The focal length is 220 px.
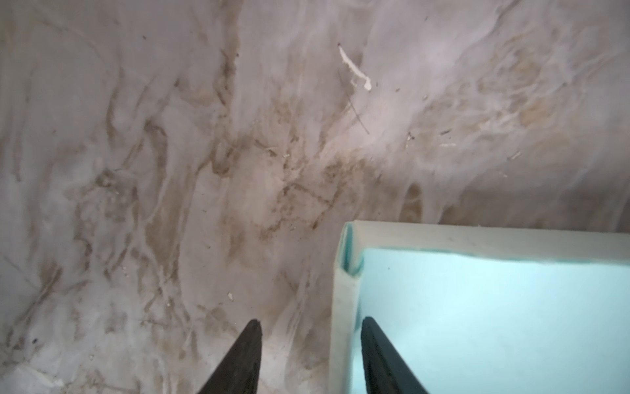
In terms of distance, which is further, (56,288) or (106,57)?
(56,288)

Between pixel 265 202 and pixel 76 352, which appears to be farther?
pixel 76 352

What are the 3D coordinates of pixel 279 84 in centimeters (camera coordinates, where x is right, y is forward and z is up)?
(-1.3, 8.9, 4.6)

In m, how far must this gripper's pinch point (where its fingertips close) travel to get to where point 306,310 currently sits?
0.014

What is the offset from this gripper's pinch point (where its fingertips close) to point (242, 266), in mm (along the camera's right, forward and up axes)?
(-32, 13, 24)

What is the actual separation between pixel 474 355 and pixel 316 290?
0.245 ft

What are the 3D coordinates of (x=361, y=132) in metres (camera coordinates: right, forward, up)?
(0.020, 0.089, 0.028)

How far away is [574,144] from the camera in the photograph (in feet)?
0.262

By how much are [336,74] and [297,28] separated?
0.071ft

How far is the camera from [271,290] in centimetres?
10.8

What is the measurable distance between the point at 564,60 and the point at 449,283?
0.084 m

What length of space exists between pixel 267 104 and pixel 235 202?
4.2cm

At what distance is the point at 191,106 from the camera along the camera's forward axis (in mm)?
96

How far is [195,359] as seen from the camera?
0.123 m

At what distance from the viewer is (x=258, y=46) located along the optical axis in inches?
3.44

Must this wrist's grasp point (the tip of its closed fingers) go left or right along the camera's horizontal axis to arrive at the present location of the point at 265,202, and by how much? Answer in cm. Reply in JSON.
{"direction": "left", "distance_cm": 1.9}

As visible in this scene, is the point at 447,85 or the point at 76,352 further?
the point at 76,352

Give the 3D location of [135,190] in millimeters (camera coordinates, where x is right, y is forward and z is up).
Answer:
(-85, 107, 7)

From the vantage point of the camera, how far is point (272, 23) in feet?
0.279

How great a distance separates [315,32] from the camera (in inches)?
3.30

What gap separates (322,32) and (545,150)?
0.302ft

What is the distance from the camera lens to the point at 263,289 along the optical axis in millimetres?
108

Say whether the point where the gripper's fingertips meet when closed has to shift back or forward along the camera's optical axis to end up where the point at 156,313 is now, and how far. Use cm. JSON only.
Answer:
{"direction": "forward", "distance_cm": 2.6}

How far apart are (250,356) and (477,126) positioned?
113mm

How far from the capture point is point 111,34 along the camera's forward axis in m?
0.094
